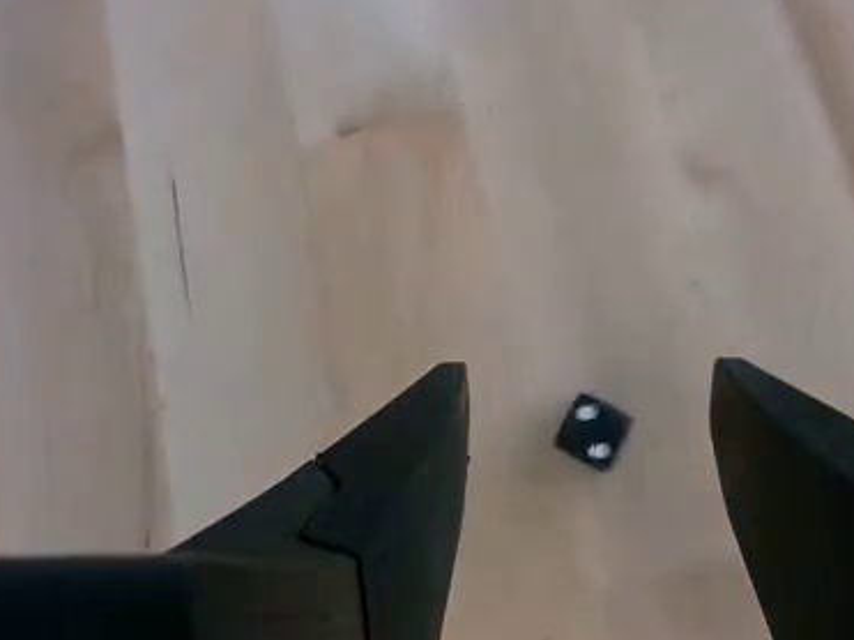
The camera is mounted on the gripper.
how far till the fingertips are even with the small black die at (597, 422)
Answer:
0.057 meters
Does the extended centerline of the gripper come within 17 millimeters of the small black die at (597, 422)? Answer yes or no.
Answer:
no
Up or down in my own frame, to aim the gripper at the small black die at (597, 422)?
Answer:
down
